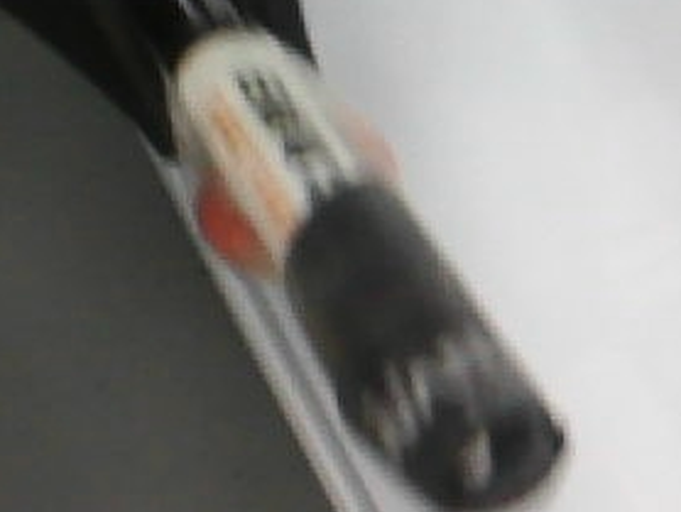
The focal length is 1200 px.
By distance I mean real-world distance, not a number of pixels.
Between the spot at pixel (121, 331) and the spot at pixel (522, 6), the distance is eight hundred forty-one millimetres.
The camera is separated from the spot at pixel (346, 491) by four hundred thirty-five millimetres.
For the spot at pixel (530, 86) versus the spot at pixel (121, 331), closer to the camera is the spot at pixel (530, 86).
